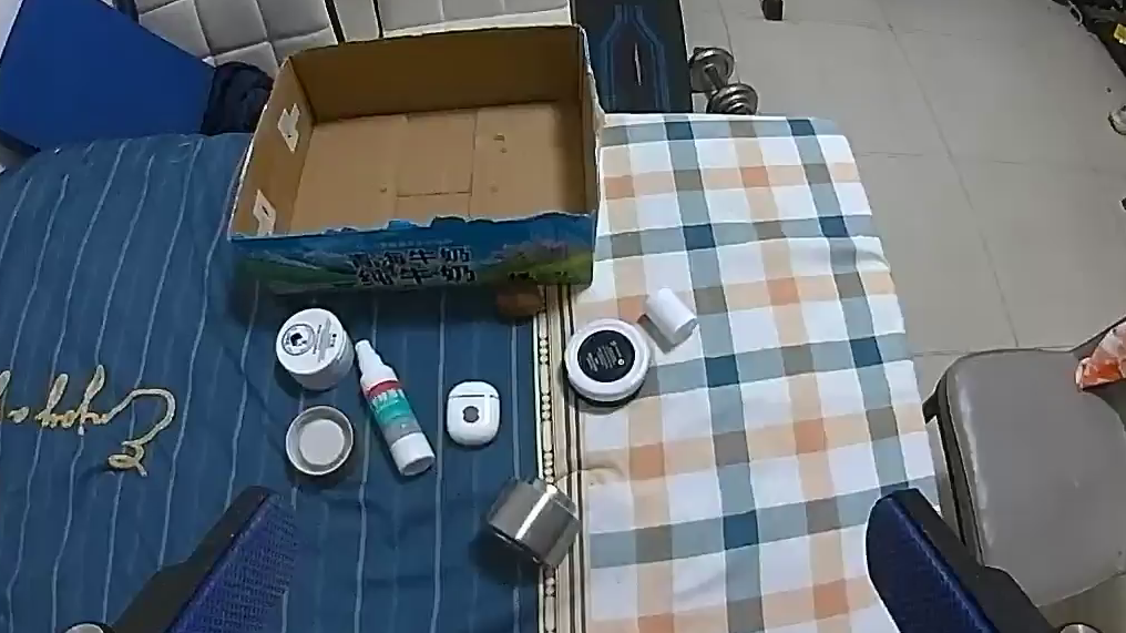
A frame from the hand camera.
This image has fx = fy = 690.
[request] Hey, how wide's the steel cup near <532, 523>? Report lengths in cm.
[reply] 6.3 centimetres
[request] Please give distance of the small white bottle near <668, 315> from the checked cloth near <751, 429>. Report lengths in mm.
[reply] 123 millimetres
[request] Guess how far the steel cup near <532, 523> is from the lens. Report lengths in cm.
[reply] 47.2 centimetres
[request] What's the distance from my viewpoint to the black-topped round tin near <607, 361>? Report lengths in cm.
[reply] 57.9 centimetres
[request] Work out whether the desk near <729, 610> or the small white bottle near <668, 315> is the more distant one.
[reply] the small white bottle
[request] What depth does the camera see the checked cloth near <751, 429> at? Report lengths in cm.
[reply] 56.3 centimetres
